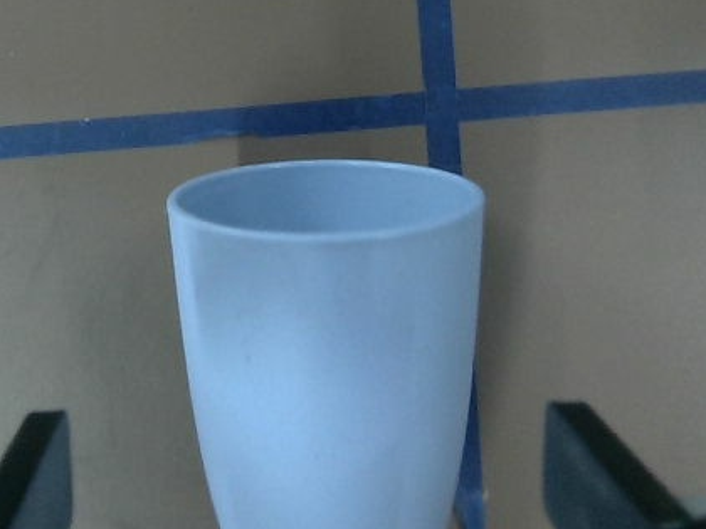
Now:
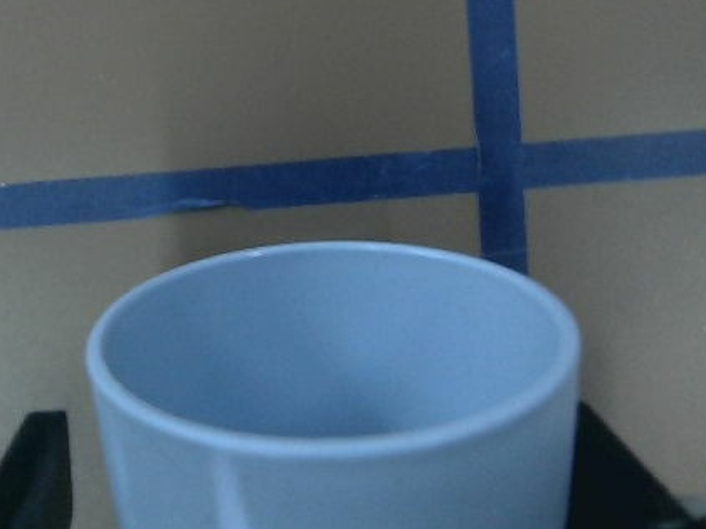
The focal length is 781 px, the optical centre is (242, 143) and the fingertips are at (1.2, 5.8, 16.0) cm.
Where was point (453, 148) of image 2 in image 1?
[407, 93]
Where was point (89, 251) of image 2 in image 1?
[147, 167]
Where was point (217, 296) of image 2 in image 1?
[247, 192]
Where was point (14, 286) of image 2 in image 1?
[93, 194]
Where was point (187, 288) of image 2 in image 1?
[226, 186]
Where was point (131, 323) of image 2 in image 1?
[189, 202]
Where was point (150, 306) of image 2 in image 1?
[200, 193]
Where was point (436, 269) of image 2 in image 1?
[395, 174]
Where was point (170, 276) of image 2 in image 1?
[214, 176]
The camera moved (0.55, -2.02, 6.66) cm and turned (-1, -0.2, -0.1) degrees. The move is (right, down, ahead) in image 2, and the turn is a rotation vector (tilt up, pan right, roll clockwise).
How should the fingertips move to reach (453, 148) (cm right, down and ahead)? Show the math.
In image 1: (407, 93)
Lens distortion: small
Without the rotation = (407, 93) rotated by (1, 0.2, 0.1) degrees = (410, 80)
Shift in y = 80 − 148 = -68 px
Pixels from centre = 80 − 143 = -63 px
Depth = (focal length × move down − pixels from centre × move ahead) / shift = (781 × (-2.02) − (-63) × 6.66) / (-68) = (-1577.62 − (-419.58)) / (-68) = -1158.04 / (-68) = 17.0 cm
Right of the camera = (x − centre x) × depth / focal length = (453 − 242) × 17.0 / 781 = 4.6 cm
Down from the camera = (y − centre y) × depth / focal length = (148 − 143) × 17.0 / 781 = 0.1 cm
Offset = (right, down, depth) − fingertips = (4.6, 0.1, 17.0) − (1.2, 5.8, 16.0) = (3.4, -5.7, 1.0) cm
Between the fingers? no
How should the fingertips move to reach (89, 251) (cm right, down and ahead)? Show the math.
In image 1: (147, 167)
Lens distortion: small
Without the rotation = (147, 167) rotated by (1, 0.2, 0.1) degrees = (150, 153)
Shift in y = 153 − 251 = -98 px
Pixels from centre = 153 − 143 = 10 px
Depth = (focal length × move down − pixels from centre × move ahead) / shift = (781 × (-2.02) − 10 × 6.66) / (-98) = (-1577.62 − 66.6) / (-98) = -1644.22 / (-98) = 16.8 cm
Right of the camera = (x − centre x) × depth / focal length = (89 − 242) × 16.8 / 781 = -3.3 cm
Down from the camera = (y − centre y) × depth / focal length = (251 − 143) × 16.8 / 781 = 2.3 cm
Offset = (right, down, depth) − fingertips = (-3.3, 2.3, 16.8) − (1.2, 5.8, 16.0) = (-4.5, -3.5, 0.8) cm
Between the fingers? no
